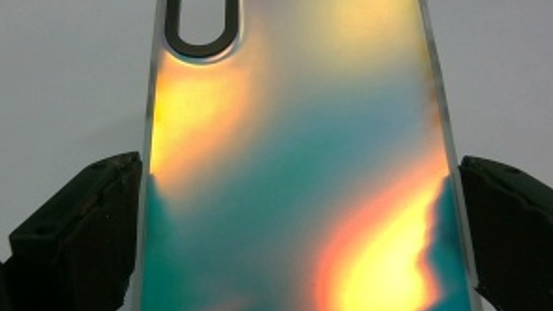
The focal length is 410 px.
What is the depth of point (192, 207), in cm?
8.1
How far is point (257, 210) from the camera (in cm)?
8.0
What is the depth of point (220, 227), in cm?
8.0
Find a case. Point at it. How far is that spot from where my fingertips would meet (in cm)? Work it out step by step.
Where the fingertips would meet: pixel (297, 189), depth ≈ 11.2 cm
Case: pixel (304, 186), depth ≈ 8.1 cm
Ahead = object depth − fingertip depth = 8.1 − 11.2 = -3.1 cm
Right of the fingertips ≈ -0.2 cm
Down from the fingertips ≈ -0.2 cm
Total distance = √(ahead² + right² + down²) = √((-3.1)² + (-0.2)² + (-0.2)²) = 3.1 cm
